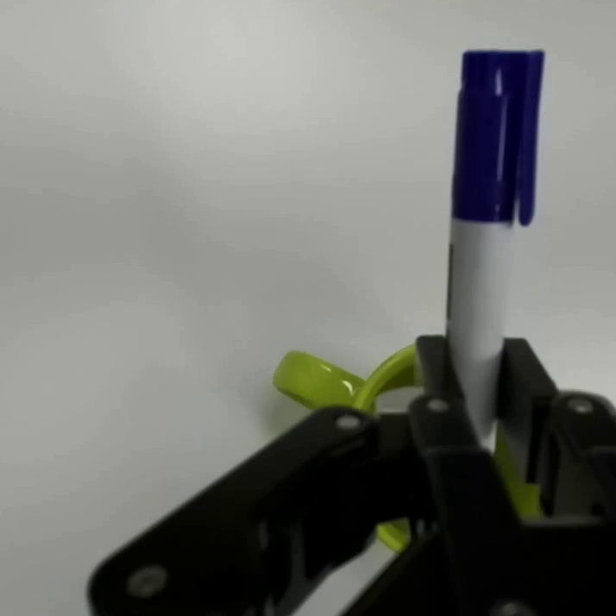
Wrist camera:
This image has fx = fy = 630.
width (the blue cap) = 0.018 m
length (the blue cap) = 0.036 m
